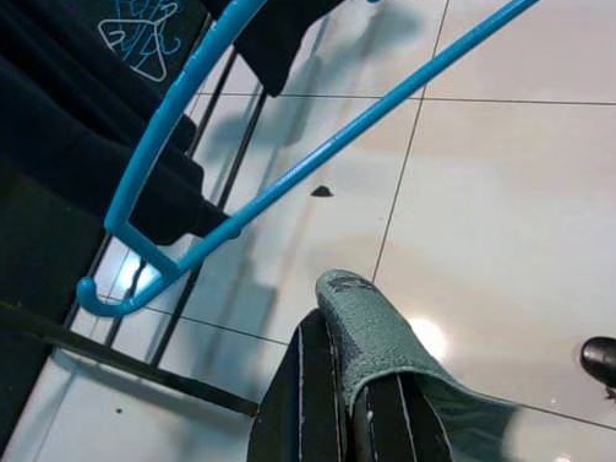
Please tell me the depth of pixel x=555, y=384 as seen from the camera. Give it in cm. -> 71.5 centimeters
Pixel x=60, y=384 — depth (cm)? -> 101.4 centimeters
ok so the cloth seen at x=376, y=343 and pixel x=88, y=393, which one is further away from the camera in this shot -> pixel x=88, y=393
How far from the camera would you say pixel x=568, y=429 is (cm)? -> 68.1 centimeters
Depth of pixel x=576, y=402 from the viewer (cm)? -> 69.5 centimeters
